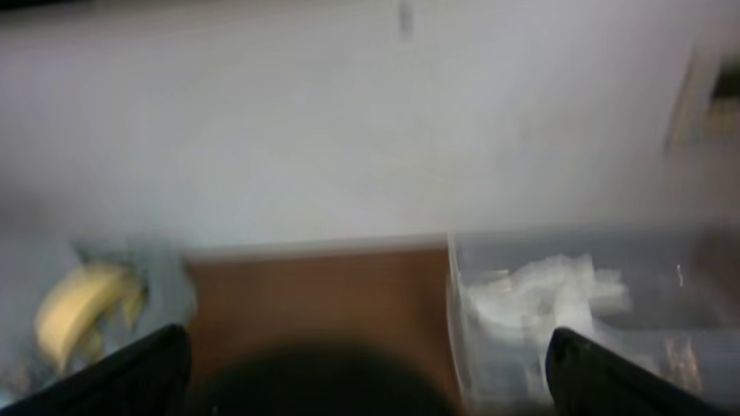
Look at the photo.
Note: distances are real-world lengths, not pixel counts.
- So how far is the spot at x=622, y=164 from the spot at x=252, y=364? No need to be exact. Tell me briefly.
- Somewhere around 56 cm.
- So which is further, the spot at x=568, y=83 or the spot at x=518, y=243? Answer in a sentence.
- That's the spot at x=518, y=243.
- Tell me how far into the scene the spot at x=622, y=164 sits, measured from the camera. No need to be exact. Answer in a sentence.
- Its depth is about 52 cm.
- How far away from the viewer does the spot at x=398, y=125 sit? No need to be exact. Tell me briefly.
- Approximately 51 cm.
- Tell me if the spot at x=252, y=364 is beyond 79 cm from the camera. Reply YES or NO.
- NO.
- What is the distance between the camera and the spot at x=716, y=309? No need to be exact. Answer in a sentence.
- I'd estimate 43 cm.
- Estimate the distance from the camera to the spot at x=274, y=101. No need to be exact. Tell me briefly.
- 51 cm, roughly.
